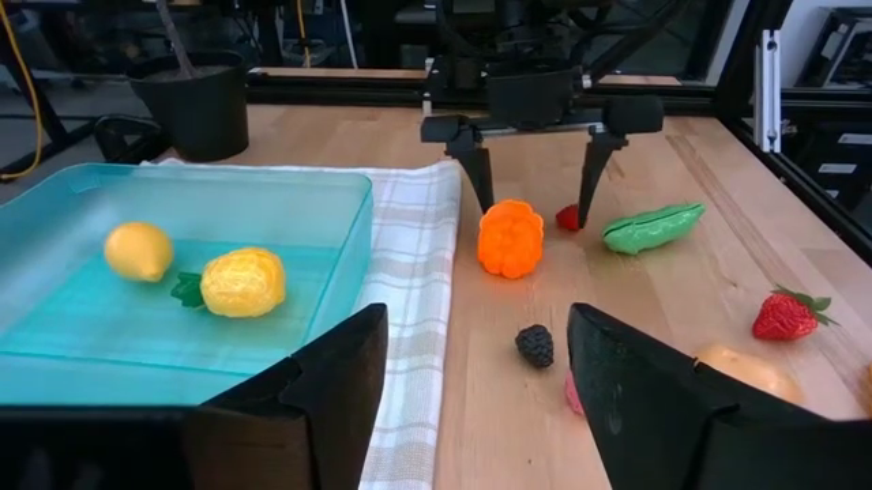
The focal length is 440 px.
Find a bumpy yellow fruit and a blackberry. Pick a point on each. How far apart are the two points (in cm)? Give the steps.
Bumpy yellow fruit: at (243, 276), depth ~ 28.4 cm
Blackberry: at (534, 340), depth ~ 27.5 cm
Gap across the image ~ 19.0 cm
Depth gap = 28.4 - 27.5 = 0.9 cm
Distance = sqrt(gap across the image**2 + depth gap**2) = sqrt(19.0**2 + 0.9**2) = 19.0 cm
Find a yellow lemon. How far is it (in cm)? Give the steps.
Location: (138, 249)
Edges: (138, 222), (138, 279)
Span in pixels = 279 - 222 = 57 px
Actual span ~ 4.3 cm
Depth = focal length * actual span / span in pixels = 440 * 4.3 / 57 = 33.2 cm
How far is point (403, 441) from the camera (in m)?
0.238
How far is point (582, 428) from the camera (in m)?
0.249
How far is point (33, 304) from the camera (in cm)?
32.1
